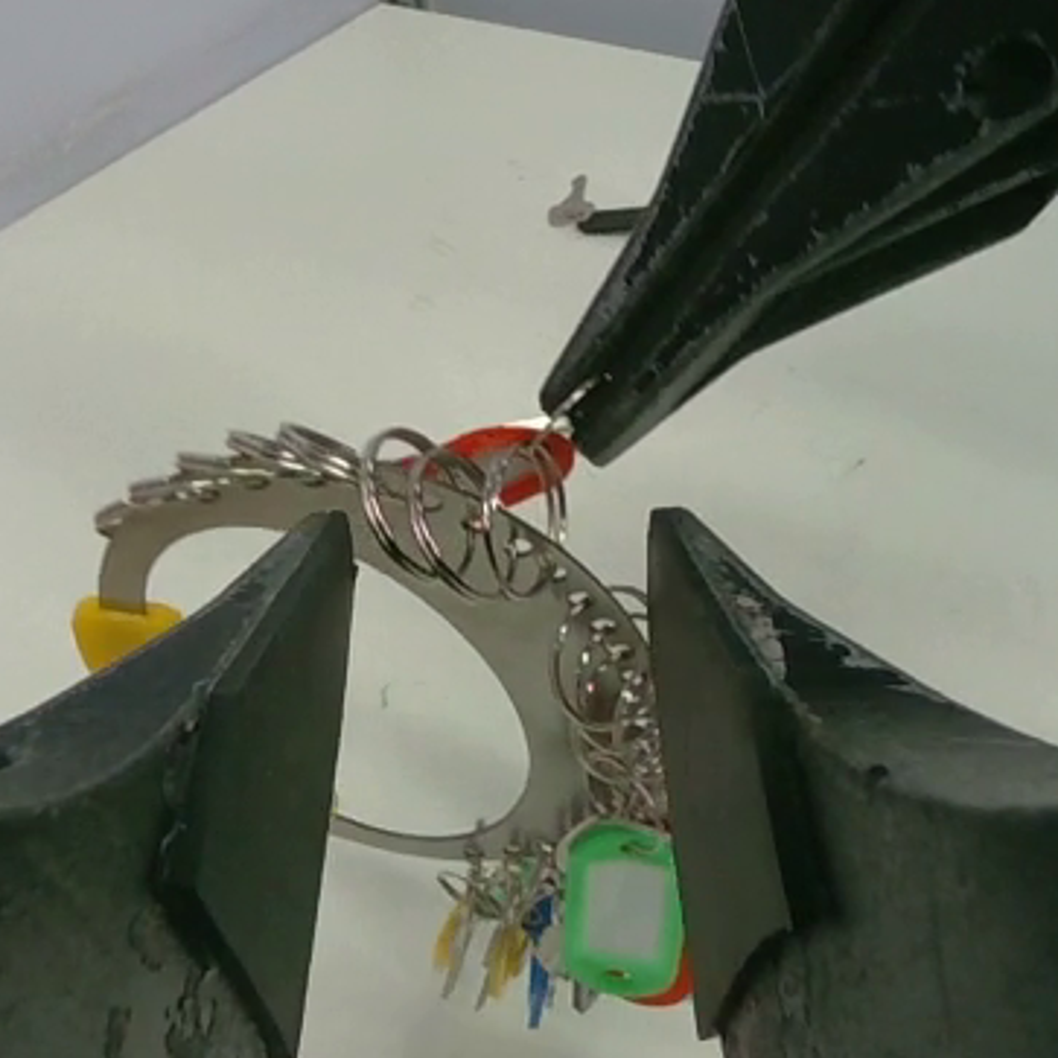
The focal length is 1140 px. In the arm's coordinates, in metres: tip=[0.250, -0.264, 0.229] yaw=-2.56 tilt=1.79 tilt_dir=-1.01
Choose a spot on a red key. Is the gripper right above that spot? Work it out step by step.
Red key: at (502, 456)
Spot straight below the gripper: (508, 617)
Gap right in the image ≈ 0.001 m
Gap up in the image ≈ 0.014 m
Image right, in the arm's axes = (cos(yaw), sin(yaw)) = (cos(-2.56), sin(-2.56)) = (-0.836, -0.549)
Image up, in the arm's axes = (-sin(yaw), cos(yaw)) = (0.549, -0.836)
Move = gap right * image right + gap up * image up = 0.001 * (-0.836, -0.549) + 0.014 * (0.549, -0.836) = (0.007, -0.012) m
Target = tip + move = (0.250, -0.264) + (0.007, -0.012) = (0.257, -0.276) m
Length of the move = sqrt(0.007^2 + (-0.012)^2) = 0.014 m
Lined up (within 0.02 m)? 0.014 < 0.02, so yes
